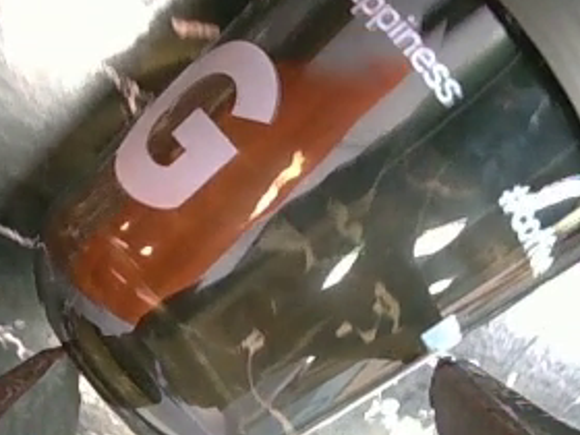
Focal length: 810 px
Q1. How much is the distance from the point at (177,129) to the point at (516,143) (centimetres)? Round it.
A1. About 5 cm

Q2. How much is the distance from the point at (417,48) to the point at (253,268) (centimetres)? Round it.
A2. About 4 cm

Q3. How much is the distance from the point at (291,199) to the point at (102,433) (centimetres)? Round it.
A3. About 10 cm

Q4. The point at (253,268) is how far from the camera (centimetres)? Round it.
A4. About 13 cm

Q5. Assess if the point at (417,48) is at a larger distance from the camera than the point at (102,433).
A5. No

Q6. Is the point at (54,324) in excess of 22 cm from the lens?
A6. No

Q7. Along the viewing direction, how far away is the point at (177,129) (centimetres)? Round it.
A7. About 14 cm

